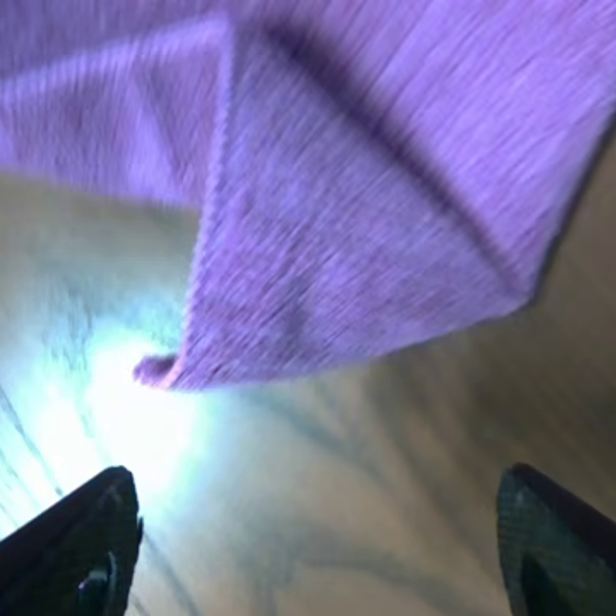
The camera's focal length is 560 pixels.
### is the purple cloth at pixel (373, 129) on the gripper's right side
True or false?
true

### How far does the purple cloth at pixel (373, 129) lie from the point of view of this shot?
15.1 cm

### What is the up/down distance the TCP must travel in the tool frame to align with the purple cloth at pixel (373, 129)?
5.2 cm up

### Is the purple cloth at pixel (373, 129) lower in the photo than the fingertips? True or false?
false

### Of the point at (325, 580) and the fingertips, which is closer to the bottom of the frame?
the point at (325, 580)

